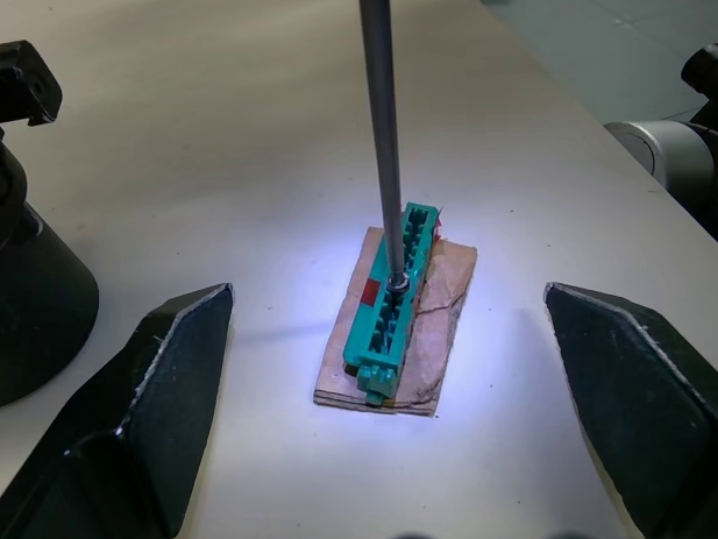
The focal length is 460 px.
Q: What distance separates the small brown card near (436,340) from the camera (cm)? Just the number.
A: 10.5
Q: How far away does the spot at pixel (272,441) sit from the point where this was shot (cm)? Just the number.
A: 9.7
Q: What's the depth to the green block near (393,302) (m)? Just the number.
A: 0.100
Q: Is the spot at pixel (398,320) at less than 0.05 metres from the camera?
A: No.
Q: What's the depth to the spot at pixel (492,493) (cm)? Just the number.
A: 8.9
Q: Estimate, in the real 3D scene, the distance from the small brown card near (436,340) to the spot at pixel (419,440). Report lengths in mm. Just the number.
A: 22
